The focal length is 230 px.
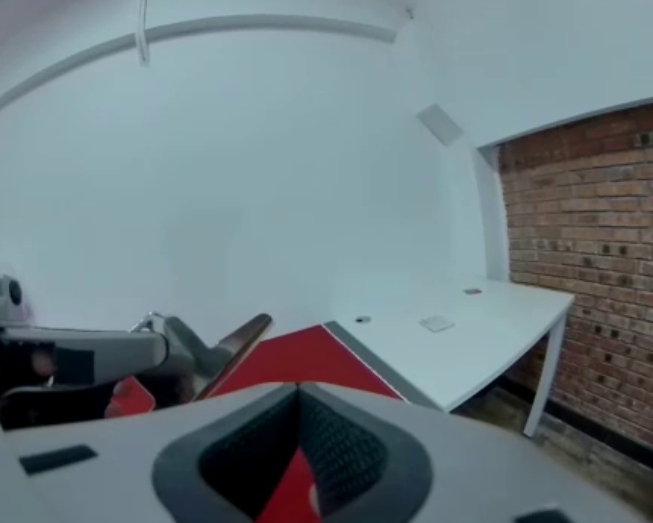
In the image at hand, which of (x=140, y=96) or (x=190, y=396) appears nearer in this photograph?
(x=190, y=396)

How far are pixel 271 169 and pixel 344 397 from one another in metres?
0.895

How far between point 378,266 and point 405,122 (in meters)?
0.749

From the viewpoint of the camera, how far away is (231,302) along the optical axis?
0.818 m

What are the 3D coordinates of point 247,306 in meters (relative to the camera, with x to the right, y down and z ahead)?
(-0.304, 0.178, 0.843)

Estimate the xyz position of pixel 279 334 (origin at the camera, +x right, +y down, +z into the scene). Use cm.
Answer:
(-18.8, 29.9, 89.5)

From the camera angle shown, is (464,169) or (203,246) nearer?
(203,246)

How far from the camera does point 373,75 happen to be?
99.5 cm

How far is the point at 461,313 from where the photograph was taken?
2.668ft

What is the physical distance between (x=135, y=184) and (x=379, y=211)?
101.5 centimetres

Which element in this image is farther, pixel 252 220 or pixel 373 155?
pixel 373 155

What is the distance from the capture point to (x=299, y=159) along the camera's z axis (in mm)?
885

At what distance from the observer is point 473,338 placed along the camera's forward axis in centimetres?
63.1

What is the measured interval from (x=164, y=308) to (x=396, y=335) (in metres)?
0.853

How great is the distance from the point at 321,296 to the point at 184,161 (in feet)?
2.523

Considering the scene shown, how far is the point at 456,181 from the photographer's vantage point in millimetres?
1157

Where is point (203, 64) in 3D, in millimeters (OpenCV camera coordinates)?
(-487, -850, 713)

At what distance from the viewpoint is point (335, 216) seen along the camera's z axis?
952 mm

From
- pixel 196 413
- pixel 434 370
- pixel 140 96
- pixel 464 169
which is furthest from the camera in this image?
pixel 464 169

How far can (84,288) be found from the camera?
0.596 m

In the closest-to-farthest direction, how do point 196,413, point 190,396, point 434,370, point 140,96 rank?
1. point 196,413
2. point 190,396
3. point 434,370
4. point 140,96

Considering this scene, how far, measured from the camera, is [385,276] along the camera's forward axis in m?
1.055

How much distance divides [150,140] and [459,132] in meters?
1.421
